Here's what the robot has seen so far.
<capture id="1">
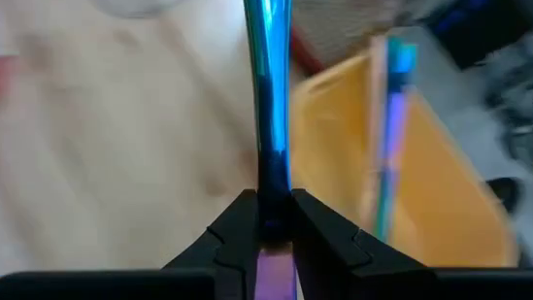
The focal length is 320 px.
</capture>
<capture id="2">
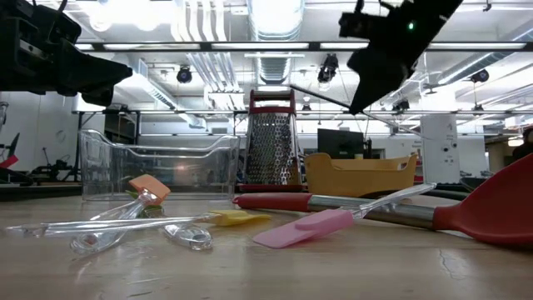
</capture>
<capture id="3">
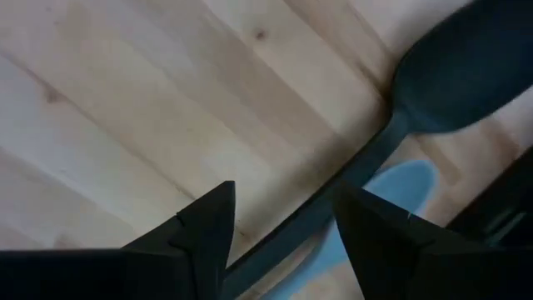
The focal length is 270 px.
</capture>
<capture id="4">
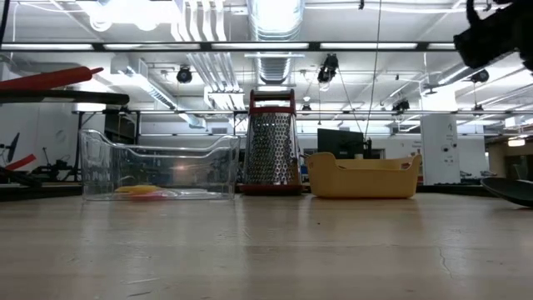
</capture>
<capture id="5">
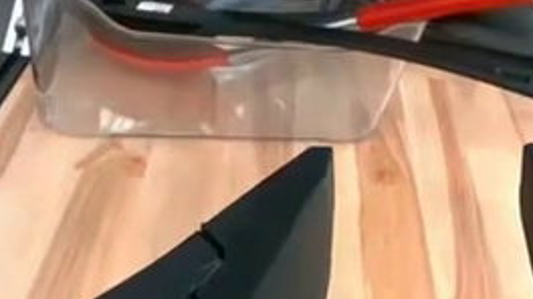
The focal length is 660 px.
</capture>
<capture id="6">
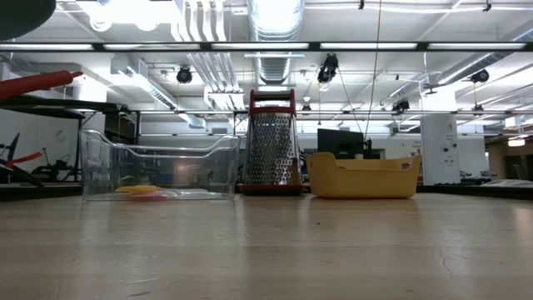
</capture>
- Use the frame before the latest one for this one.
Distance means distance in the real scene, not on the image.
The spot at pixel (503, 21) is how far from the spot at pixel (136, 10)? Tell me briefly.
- That's roughly 24.2 centimeters.
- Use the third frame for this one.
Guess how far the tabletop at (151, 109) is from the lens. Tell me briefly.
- 15.4 centimeters.
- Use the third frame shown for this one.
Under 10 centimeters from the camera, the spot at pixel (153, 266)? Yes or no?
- yes
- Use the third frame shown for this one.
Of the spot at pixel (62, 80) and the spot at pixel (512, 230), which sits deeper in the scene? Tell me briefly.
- Farther: the spot at pixel (512, 230)
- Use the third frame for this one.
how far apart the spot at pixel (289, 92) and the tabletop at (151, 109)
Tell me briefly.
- Looks like 8.1 centimeters.
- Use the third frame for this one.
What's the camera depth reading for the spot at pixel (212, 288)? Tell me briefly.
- About 7.6 centimeters from the camera.
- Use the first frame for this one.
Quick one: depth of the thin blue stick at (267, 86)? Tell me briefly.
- Looks like 9.1 centimeters.
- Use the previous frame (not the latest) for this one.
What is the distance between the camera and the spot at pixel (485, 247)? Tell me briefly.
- Close to 41.3 centimeters.
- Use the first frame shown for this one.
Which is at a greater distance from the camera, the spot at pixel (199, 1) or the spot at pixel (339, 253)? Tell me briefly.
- It's the spot at pixel (199, 1).
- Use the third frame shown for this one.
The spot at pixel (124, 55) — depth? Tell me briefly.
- That's 14.3 centimeters.
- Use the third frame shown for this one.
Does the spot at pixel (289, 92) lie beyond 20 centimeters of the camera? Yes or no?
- no
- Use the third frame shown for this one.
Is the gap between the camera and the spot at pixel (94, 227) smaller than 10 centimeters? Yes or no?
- no
